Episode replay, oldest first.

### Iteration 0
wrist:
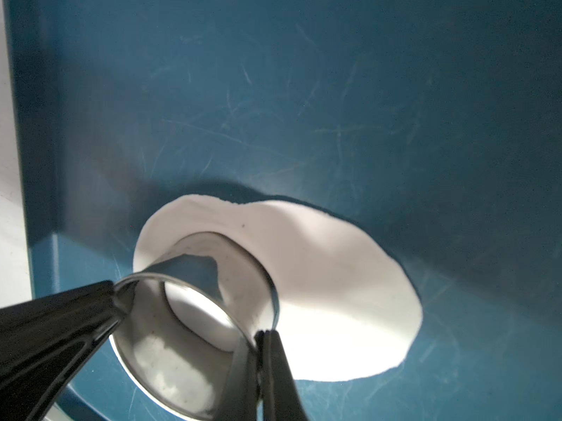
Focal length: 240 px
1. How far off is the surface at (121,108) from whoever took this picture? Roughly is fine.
It's 95 mm away.

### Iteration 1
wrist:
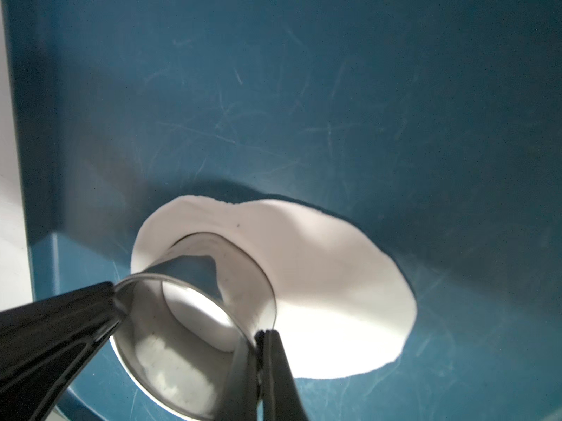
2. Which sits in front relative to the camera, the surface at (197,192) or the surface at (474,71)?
the surface at (474,71)
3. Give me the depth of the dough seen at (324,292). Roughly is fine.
Around 102 mm.
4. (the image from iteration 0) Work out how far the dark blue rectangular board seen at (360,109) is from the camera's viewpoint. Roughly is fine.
The depth is 77 mm.
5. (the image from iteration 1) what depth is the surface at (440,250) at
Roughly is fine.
89 mm from the camera.
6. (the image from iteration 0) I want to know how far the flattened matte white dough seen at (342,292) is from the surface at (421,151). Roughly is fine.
The distance is about 54 mm.
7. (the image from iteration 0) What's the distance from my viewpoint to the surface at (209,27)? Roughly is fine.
78 mm, roughly.
